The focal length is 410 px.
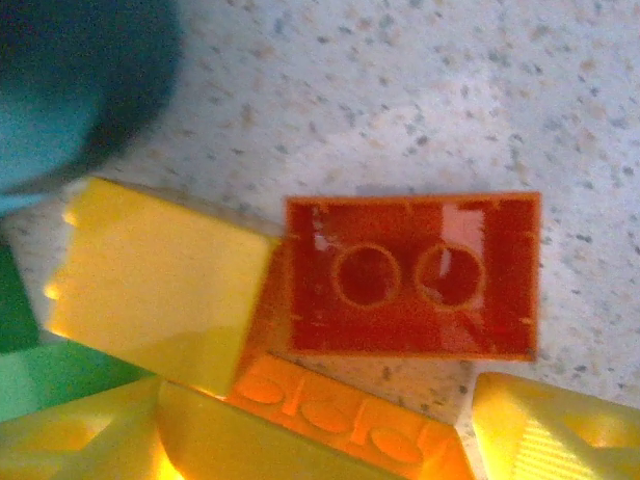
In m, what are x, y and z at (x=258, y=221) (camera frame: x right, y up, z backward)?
(-0.014, 0.004, -0.094)

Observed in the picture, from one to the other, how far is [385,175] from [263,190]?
1.22 inches

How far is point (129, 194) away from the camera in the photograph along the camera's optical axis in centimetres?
7.6

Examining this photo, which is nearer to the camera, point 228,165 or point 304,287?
point 304,287

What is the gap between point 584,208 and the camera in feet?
0.307

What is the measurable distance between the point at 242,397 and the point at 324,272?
31 mm

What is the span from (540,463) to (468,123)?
7.2cm

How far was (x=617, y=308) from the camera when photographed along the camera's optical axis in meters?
0.093

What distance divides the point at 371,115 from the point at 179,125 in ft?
0.163

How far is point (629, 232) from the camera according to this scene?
0.304 ft

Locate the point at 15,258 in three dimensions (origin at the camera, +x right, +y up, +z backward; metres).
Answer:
(-0.086, -0.005, -0.115)

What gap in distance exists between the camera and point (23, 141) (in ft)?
0.231

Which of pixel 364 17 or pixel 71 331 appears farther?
pixel 364 17

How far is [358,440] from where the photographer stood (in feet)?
0.276

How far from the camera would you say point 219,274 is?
0.241 ft

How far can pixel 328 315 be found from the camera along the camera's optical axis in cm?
8.9

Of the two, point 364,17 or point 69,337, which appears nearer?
point 69,337

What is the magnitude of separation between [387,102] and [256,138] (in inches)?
1.33

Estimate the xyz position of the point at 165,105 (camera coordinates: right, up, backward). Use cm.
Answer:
(-4.0, 3.5, -10.7)

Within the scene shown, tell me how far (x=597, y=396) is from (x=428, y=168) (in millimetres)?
68

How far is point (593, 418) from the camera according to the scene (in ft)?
0.225
